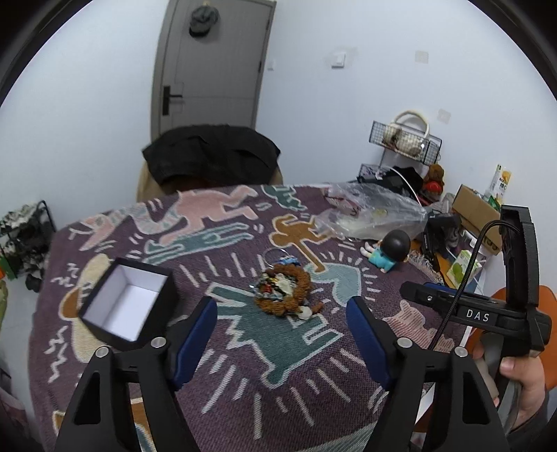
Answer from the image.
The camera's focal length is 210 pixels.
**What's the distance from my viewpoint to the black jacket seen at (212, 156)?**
about 652 mm

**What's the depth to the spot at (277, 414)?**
about 179 mm

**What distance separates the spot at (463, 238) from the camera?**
about 454 mm

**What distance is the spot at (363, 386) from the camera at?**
about 212 mm

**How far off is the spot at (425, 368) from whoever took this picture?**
about 55 mm

